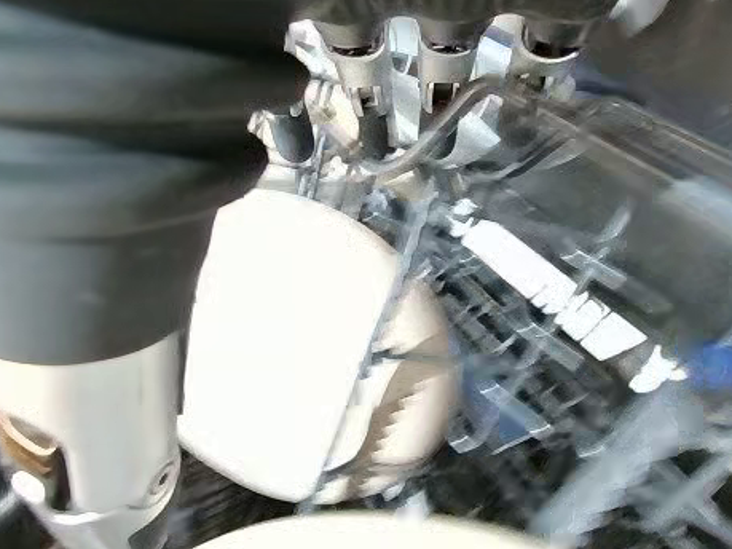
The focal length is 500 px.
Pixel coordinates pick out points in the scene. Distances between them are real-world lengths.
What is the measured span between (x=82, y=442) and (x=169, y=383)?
13mm

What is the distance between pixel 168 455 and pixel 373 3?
72mm

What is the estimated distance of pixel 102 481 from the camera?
69 mm

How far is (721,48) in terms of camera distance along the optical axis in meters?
0.176

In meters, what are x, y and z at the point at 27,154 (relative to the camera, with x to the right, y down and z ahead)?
(-0.031, -0.011, 0.047)

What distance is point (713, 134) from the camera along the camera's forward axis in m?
0.182

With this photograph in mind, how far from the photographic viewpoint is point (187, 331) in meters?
0.069

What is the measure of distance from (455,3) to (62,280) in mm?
63

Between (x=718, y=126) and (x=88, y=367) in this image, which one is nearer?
(x=88, y=367)

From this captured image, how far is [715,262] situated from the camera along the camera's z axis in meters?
0.173

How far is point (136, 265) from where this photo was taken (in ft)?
0.187

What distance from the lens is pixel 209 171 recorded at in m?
0.056

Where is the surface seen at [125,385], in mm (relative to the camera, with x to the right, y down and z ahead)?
(-31, 14, 64)

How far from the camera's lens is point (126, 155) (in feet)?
0.166

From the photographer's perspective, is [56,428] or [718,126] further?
[718,126]

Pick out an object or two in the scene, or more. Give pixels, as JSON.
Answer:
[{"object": "plates", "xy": [303, 358]}]

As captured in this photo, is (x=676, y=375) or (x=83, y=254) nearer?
(x=83, y=254)

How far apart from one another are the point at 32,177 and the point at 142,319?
2.0cm
